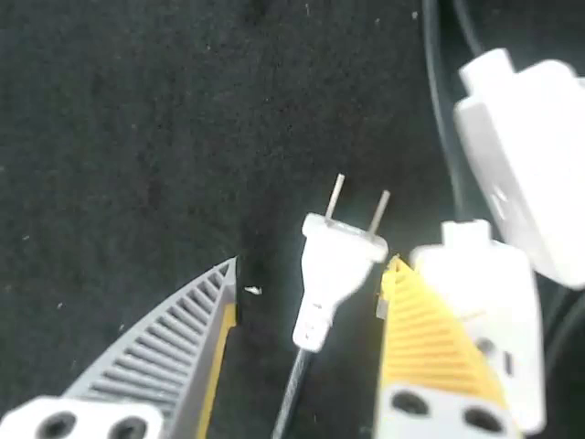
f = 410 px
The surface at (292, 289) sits 133 mm from the camera.
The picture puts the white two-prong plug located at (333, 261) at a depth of 117 mm.
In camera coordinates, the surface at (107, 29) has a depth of 125 mm.
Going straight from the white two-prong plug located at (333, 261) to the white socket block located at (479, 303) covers 38 mm.
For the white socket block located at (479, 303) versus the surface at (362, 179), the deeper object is the surface at (362, 179).
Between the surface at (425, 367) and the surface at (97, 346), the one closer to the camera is the surface at (425, 367).
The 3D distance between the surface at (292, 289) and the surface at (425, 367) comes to 54 mm.
